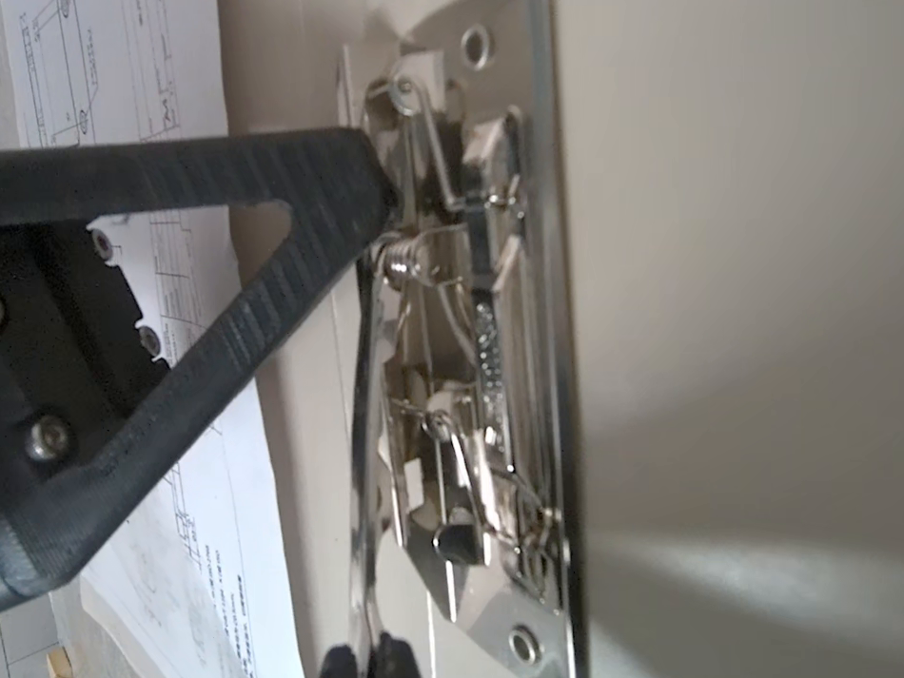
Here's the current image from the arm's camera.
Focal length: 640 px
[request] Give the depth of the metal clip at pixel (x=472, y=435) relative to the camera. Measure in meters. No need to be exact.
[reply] 0.11 m
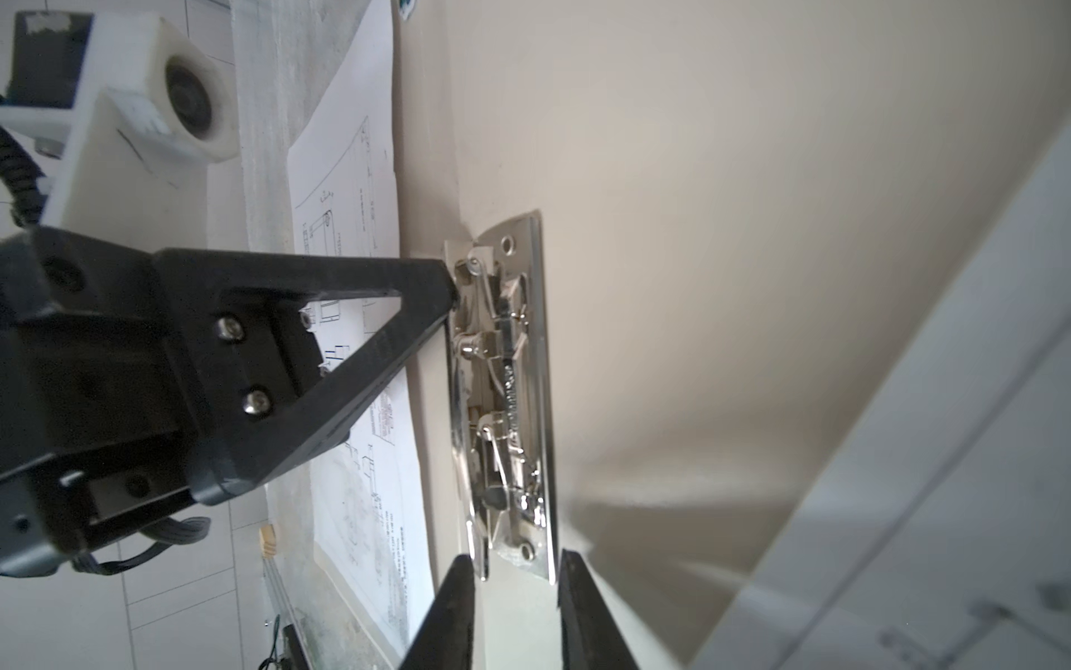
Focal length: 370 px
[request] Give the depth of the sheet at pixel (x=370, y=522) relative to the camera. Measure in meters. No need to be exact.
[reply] 0.23 m
